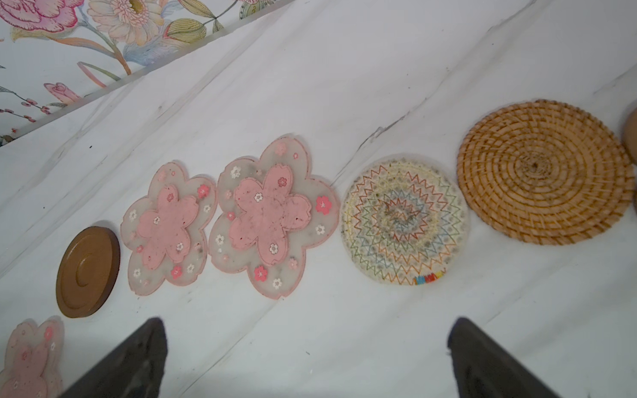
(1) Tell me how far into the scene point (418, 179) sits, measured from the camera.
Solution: 25.6 cm.
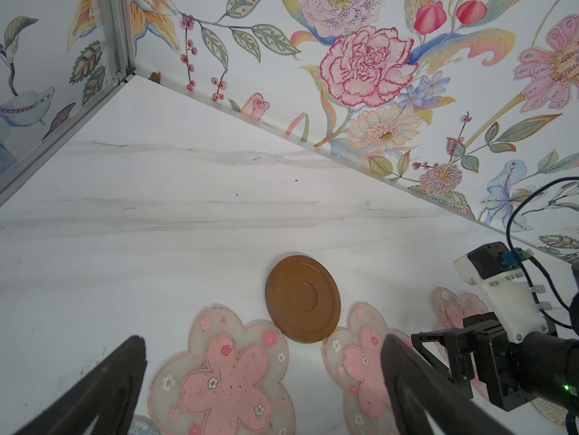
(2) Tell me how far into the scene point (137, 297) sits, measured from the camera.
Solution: 26.4 cm.
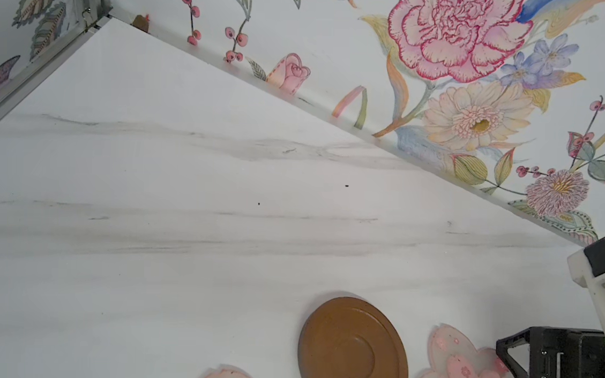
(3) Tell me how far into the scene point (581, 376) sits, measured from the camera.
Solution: 29.9 cm.
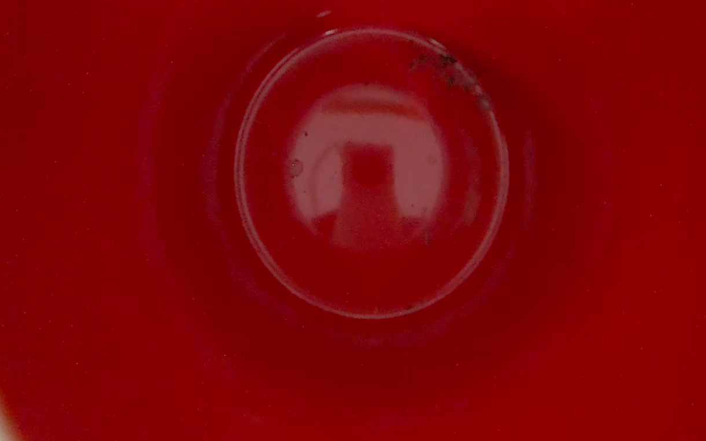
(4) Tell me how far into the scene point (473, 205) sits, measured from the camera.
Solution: 11.5 cm.
